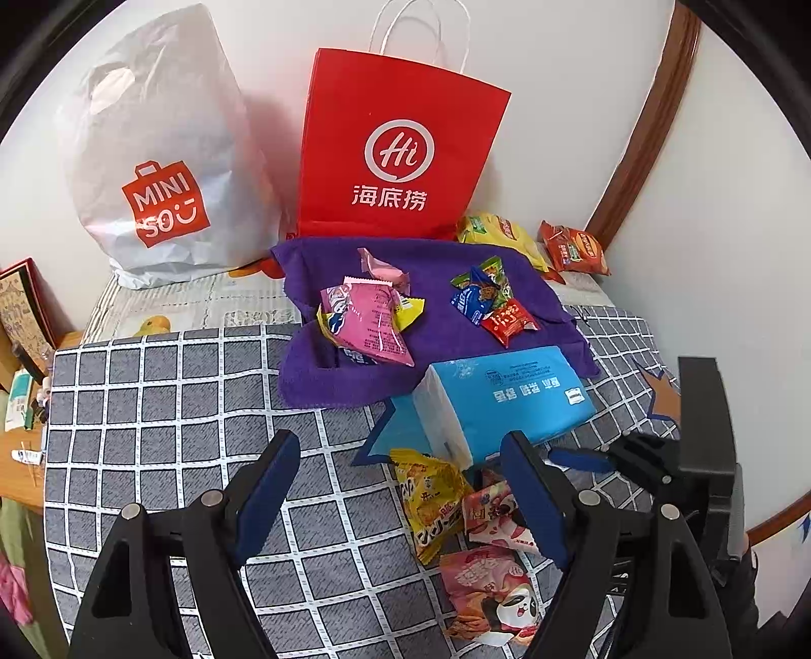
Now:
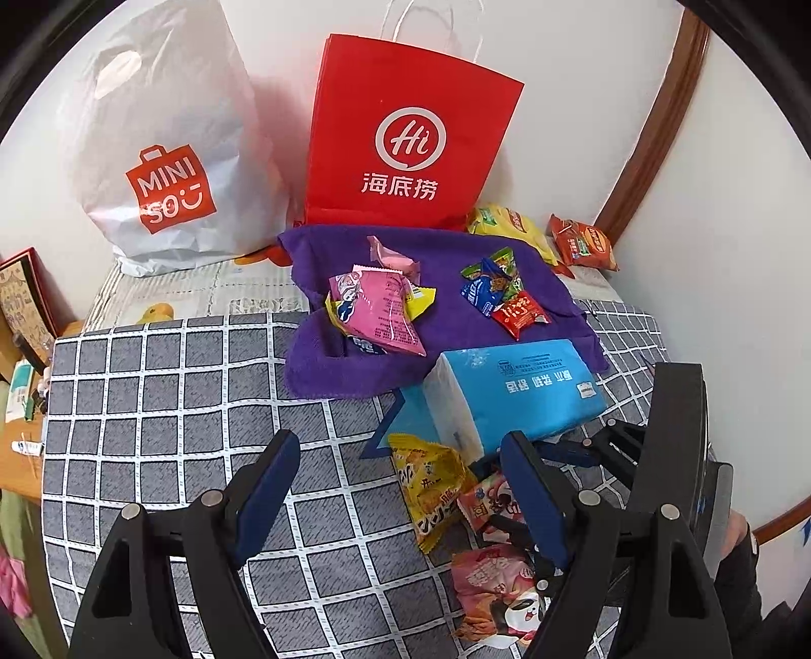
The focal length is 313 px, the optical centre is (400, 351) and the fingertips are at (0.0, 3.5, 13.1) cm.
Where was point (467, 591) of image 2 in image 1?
[458, 592]
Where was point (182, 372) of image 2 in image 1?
[180, 384]
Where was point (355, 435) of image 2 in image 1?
[347, 443]
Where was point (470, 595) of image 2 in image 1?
[461, 596]
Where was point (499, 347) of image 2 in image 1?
[487, 357]
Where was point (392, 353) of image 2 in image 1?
[382, 363]
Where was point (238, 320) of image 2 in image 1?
[233, 332]
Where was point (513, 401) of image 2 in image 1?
[502, 410]
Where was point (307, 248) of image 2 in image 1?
[299, 261]
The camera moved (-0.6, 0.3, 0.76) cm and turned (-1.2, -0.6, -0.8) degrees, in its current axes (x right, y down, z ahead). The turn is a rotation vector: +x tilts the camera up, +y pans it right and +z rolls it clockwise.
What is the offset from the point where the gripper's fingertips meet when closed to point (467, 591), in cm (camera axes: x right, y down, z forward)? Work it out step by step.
Same point in image 1: (458, 592)
Lens distortion: too large to triangulate
Depth by eye ≈ 15.2 cm
Right of the camera ≈ 4.3 cm
Down from the camera ≈ 15.2 cm
Offset = (right, down, depth) − fingertips = (4.3, 15.2, 15.2) − (0.0, 3.5, 13.1) = (4.3, 11.7, 2.1) cm
Would the fingertips close on that exact spot? no
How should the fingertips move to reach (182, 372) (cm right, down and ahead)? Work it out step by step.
Same point in image 1: (180, 384)
Lens distortion: too large to triangulate
Depth by eye ≈ 22.3 cm
Right of the camera ≈ -18.9 cm
Down from the camera ≈ 1.9 cm
Offset = (right, down, depth) − fingertips = (-18.9, 1.9, 22.3) − (0.0, 3.5, 13.1) = (-18.9, -1.6, 9.2) cm
Would the fingertips close on that exact spot? no
